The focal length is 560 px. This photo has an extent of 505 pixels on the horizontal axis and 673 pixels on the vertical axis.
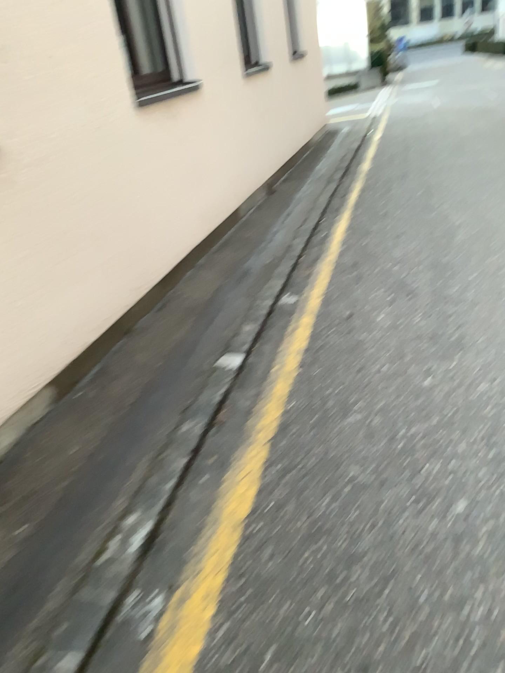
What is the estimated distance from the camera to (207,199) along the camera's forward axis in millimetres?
4469

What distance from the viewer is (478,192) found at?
4.88 metres

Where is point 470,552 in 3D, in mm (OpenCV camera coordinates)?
(599, 609, 1532)

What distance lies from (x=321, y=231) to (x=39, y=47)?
8.60 ft

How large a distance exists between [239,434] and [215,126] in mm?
3213

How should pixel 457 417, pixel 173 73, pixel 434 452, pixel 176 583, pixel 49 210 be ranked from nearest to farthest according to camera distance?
1. pixel 176 583
2. pixel 434 452
3. pixel 457 417
4. pixel 49 210
5. pixel 173 73

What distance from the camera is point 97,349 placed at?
2.87 metres

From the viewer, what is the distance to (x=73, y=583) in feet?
5.30

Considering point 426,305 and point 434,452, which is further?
point 426,305

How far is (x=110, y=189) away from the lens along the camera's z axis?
9.83ft

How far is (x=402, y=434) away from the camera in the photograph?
81.4 inches

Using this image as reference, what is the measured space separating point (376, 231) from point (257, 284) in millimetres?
1275

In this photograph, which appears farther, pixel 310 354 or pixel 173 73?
pixel 173 73

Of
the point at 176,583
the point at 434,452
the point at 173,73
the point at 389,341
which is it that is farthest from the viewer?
the point at 173,73

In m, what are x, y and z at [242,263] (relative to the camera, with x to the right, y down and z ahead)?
(-0.07, -0.48, 4.03)

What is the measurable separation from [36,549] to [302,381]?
4.18 ft

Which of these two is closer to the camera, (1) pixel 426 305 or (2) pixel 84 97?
(2) pixel 84 97

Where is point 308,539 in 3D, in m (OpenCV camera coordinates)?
(0.17, 0.63, 1.69)

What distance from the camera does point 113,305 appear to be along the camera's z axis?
3014mm

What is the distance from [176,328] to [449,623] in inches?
83.3

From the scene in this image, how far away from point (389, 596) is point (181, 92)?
347 cm

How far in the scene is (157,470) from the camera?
2.03 metres

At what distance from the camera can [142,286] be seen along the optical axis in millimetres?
3332
